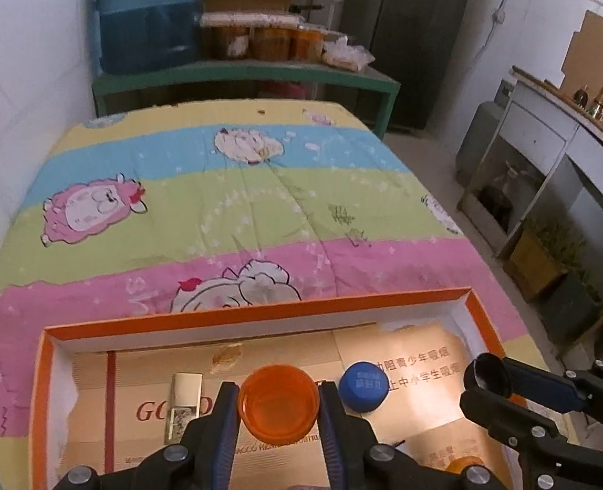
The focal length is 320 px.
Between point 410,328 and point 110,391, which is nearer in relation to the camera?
point 110,391

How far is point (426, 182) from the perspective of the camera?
1568 millimetres

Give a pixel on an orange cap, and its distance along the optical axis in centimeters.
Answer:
(279,410), 10.4 centimeters

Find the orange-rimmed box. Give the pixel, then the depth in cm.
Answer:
(263, 313), 18.4 cm

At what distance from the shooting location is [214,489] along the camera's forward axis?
55mm

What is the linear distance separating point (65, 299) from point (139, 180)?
0.159m

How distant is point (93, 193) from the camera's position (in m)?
0.288

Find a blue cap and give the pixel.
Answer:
[363, 385]

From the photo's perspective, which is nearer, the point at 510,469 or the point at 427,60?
the point at 510,469

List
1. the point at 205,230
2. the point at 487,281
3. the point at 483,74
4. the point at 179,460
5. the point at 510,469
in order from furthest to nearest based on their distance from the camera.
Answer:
the point at 483,74 > the point at 487,281 > the point at 205,230 > the point at 510,469 > the point at 179,460

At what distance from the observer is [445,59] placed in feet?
5.532

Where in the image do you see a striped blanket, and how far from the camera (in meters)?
(231,194), 0.310 meters

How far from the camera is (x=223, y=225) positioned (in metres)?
0.274

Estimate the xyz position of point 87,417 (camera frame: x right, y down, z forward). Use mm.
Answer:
(-124, 94, 136)

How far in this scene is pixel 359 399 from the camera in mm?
167

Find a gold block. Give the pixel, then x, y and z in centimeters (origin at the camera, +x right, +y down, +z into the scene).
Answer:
[183, 405], at (-6.0, 8.0, 14.1)

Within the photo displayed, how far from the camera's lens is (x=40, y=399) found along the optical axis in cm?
11.6

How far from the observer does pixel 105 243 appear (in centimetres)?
24.0

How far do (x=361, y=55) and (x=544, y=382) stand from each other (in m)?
0.927

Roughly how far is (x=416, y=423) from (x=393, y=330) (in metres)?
0.071

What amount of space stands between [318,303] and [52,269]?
21.9 centimetres

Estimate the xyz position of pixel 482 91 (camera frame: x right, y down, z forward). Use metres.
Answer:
(1.127, -1.021, 1.630)
